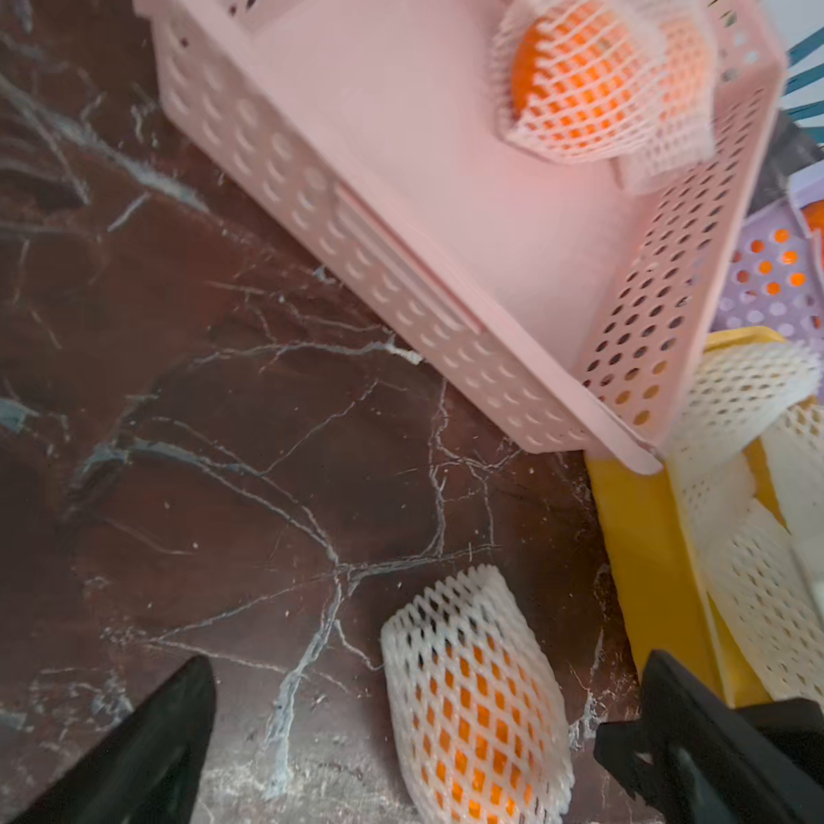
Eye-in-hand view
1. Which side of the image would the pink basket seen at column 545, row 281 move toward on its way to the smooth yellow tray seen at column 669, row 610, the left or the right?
Right
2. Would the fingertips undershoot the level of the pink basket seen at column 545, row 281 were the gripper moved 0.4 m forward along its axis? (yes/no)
No
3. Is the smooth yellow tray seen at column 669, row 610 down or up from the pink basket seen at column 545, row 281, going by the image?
Down
